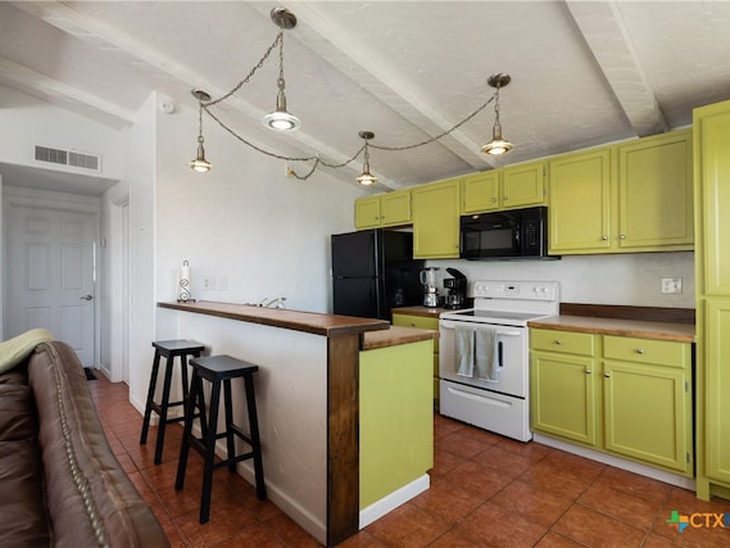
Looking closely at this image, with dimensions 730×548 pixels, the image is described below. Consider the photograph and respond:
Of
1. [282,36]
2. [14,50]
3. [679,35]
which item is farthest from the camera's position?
[14,50]

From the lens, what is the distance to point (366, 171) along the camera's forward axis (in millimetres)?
3012

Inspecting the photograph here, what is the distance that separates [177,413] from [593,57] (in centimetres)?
388

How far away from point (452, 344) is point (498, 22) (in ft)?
7.40

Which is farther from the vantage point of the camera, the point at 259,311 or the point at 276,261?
the point at 276,261

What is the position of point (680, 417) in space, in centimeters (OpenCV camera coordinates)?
(178, 81, 214)

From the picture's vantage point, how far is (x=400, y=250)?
4.01 meters

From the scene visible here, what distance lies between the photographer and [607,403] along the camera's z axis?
242 cm

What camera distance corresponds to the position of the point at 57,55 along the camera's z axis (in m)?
2.87

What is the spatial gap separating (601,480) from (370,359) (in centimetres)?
166

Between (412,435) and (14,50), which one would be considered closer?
(412,435)

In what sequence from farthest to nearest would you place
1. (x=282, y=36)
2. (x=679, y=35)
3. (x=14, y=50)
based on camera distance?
(x=14, y=50) → (x=282, y=36) → (x=679, y=35)

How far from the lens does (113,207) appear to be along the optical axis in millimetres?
4290

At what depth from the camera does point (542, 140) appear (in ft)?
10.2

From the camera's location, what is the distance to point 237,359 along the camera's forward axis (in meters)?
2.24

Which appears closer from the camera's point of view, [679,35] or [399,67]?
[679,35]

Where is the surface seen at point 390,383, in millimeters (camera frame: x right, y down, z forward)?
(133, 566, 1978)

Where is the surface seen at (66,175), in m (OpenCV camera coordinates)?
(-2.90, -0.96, 3.70)

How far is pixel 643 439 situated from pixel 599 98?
2161 mm

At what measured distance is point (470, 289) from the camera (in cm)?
383

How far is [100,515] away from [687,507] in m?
2.70

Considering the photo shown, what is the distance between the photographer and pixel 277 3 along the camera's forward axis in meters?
2.08

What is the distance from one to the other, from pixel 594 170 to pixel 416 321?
188cm
